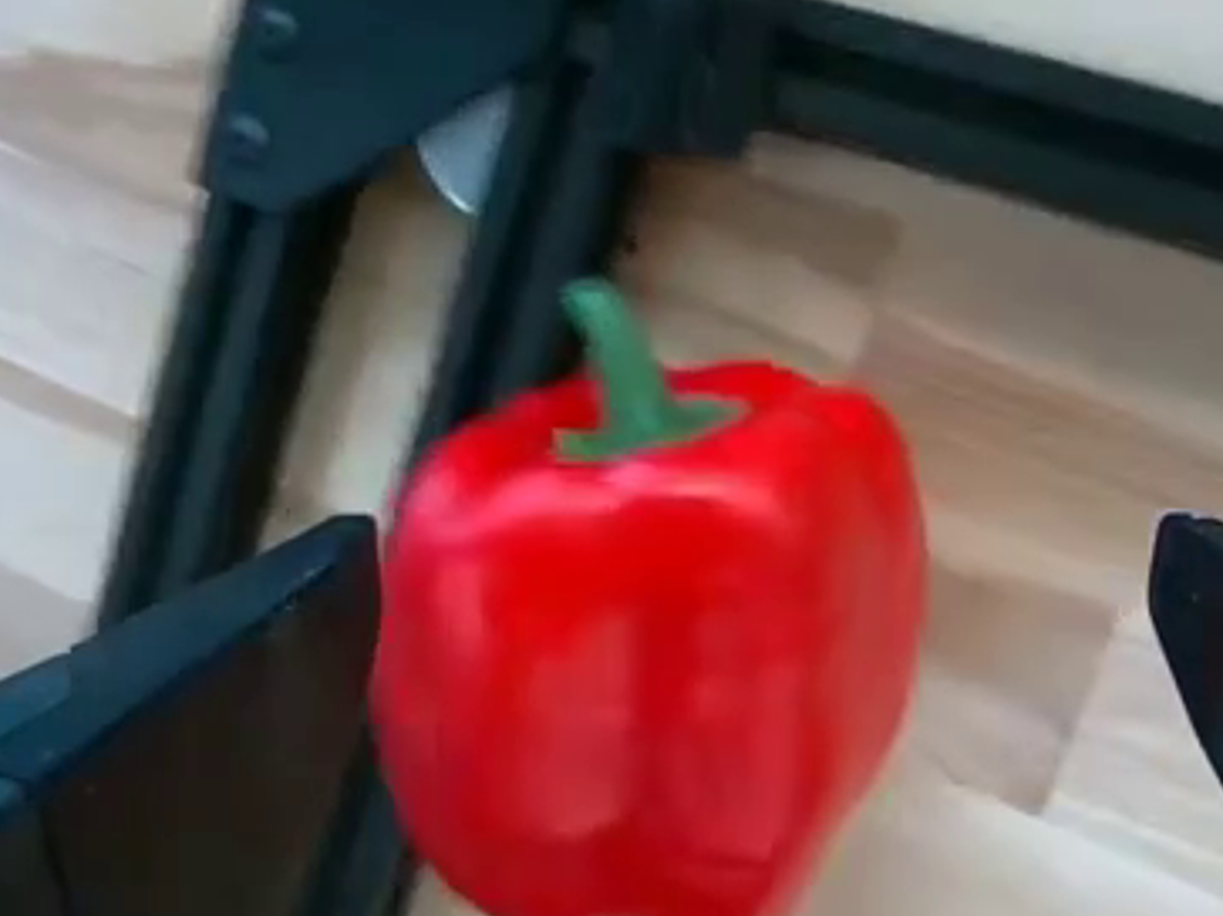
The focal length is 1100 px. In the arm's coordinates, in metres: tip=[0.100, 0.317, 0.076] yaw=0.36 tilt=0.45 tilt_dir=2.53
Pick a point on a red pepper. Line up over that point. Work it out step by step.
Red pepper: pixel (648, 644)
Spot straight below the gripper: (805, 536)
Error right in the picture ≈ -0.019 m
Error up in the picture ≈ -0.013 m
Picture right, in the arm's axes = (cos(yaw), sin(yaw)) = (cos(0.36), sin(0.36)) = (0.936, 0.352)
Picture up, in the arm's axes = (-sin(yaw), cos(yaw)) = (-0.352, 0.936)
Move = error right × picture right + error up × picture up = -0.019 × (0.936, 0.352) + (-0.013) × (-0.352, 0.936) = (-0.013, -0.019) m
Target = tip + move = (0.100, 0.317) + (-0.013, -0.019) = (0.087, 0.298) m
Length of the move = √((-0.013)² + (-0.019)²) = 0.023 m
Lined up already (within 0.02 m)? 0.023 ≥ 0.02, so no
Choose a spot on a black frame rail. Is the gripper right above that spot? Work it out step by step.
Black frame rail: pixel (510, 267)
Spot straight below the gripper: (805, 536)
Error right in the picture ≈ -0.059 m
Error up in the picture ≈ 0.039 m
Picture right, in the arm's axes = (cos(yaw), sin(yaw)) = (cos(0.36), sin(0.36)) = (0.936, 0.352)
Picture up, in the arm's axes = (-sin(yaw), cos(yaw)) = (-0.352, 0.936)
Move = error right × picture right + error up × picture up = -0.059 × (0.936, 0.352) + 0.039 × (-0.352, 0.936) = (-0.069, 0.016) m
Target = tip + move = (0.100, 0.317) + (-0.069, 0.016) = (0.031, 0.333) m
Length of the move = √((-0.069)² + 0.016²) = 0.071 m
Lined up (within 0.02 m)? 0.071 ≥ 0.02, so no
